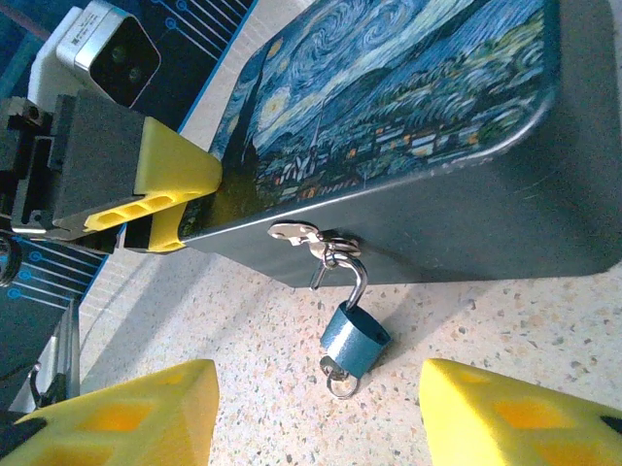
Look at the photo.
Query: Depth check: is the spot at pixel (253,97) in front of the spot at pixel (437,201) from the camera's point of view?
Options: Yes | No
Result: No
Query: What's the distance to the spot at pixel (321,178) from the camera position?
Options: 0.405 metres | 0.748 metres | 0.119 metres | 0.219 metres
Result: 0.119 metres
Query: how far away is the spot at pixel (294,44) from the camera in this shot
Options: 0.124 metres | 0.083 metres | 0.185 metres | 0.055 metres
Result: 0.185 metres
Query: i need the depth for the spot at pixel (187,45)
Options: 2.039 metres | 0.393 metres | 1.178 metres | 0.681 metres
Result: 0.681 metres
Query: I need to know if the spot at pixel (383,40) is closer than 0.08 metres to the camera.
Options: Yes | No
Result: No
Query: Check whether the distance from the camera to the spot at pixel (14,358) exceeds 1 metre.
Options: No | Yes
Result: No
